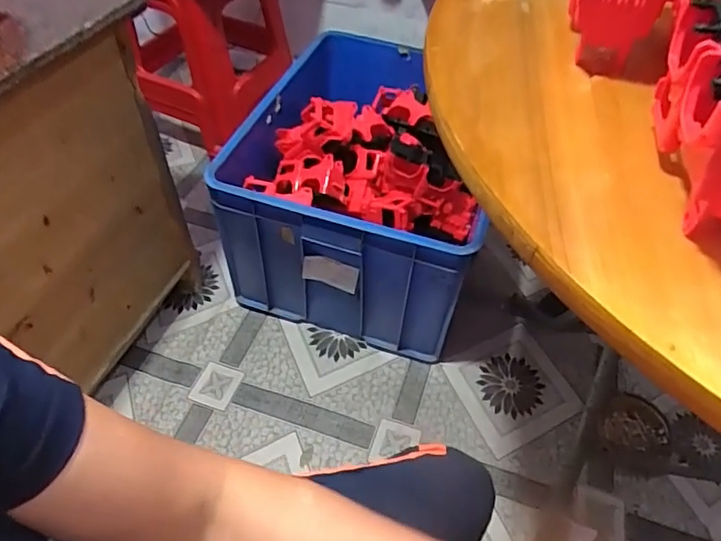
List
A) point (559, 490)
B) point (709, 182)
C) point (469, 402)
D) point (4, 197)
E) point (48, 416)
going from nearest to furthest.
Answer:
point (48, 416), point (709, 182), point (4, 197), point (559, 490), point (469, 402)

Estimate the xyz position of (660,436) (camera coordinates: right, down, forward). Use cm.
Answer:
(55.9, 31.1, 100.1)

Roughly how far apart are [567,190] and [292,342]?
0.80 metres

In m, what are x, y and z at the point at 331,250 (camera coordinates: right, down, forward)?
(-0.052, -0.035, 0.960)

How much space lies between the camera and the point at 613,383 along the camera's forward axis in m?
1.05

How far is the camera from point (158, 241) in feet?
3.40

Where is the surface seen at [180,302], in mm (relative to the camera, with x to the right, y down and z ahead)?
(-401, 71, 1203)

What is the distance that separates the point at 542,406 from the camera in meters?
1.05

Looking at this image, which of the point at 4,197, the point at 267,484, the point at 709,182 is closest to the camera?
the point at 709,182

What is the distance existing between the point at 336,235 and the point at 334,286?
154 mm

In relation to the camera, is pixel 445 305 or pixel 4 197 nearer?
pixel 4 197

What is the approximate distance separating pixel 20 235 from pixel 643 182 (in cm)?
78.2

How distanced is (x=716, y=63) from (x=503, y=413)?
0.84 m

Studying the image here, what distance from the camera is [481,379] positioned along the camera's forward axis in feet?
3.56

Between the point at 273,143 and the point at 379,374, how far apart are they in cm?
51.4

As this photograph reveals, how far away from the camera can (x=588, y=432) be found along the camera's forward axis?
873mm

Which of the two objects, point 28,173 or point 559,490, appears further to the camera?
point 559,490

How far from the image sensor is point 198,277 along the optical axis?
122.6 centimetres

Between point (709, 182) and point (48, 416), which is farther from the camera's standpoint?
point (709, 182)

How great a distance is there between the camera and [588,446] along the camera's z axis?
0.88 m

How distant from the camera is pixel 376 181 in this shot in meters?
1.09

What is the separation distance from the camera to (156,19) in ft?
4.78

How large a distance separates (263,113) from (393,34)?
79.5cm
